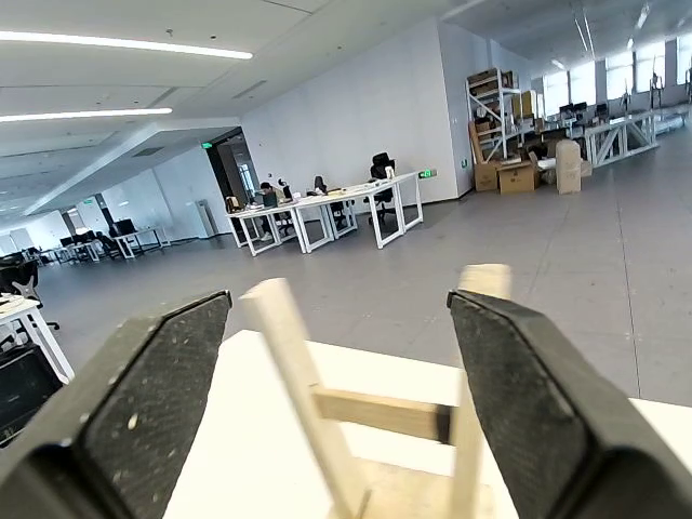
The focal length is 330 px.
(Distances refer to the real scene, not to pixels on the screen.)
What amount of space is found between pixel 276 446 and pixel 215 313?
1.176 feet

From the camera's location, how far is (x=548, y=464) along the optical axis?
0.191 feet

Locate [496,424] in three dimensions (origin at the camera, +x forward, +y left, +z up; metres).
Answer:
(0.075, -0.036, -0.033)

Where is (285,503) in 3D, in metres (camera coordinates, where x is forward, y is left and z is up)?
(0.322, 0.054, -0.217)

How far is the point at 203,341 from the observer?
0.279ft

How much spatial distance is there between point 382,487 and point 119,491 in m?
0.290

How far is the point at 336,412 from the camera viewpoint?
210 millimetres

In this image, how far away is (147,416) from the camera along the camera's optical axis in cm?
6.3

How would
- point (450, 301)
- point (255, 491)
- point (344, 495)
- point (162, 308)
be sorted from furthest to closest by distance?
1. point (255, 491)
2. point (344, 495)
3. point (450, 301)
4. point (162, 308)

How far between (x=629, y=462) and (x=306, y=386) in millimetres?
186

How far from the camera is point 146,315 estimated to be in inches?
2.93

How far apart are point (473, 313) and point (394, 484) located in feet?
0.888

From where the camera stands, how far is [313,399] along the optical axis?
216mm

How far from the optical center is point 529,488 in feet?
0.208

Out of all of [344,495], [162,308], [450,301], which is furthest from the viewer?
[344,495]

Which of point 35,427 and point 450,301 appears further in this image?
point 450,301

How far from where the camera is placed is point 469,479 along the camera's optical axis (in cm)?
18.1

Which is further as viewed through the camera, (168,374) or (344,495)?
(344,495)

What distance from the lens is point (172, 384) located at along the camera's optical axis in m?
0.070

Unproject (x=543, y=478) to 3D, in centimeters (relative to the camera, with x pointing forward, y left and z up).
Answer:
(5.9, -3.7, -3.6)
